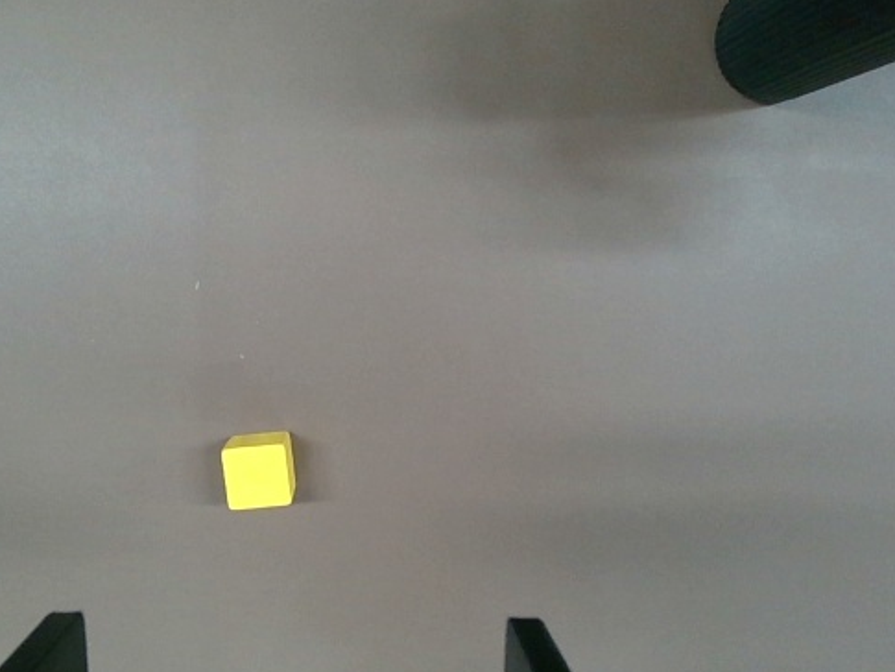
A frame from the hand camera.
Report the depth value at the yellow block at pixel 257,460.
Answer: about 54.2 cm
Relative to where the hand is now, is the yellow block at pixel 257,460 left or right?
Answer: left
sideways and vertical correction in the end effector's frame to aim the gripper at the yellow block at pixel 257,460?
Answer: left 5.6 cm, then down 4.8 cm
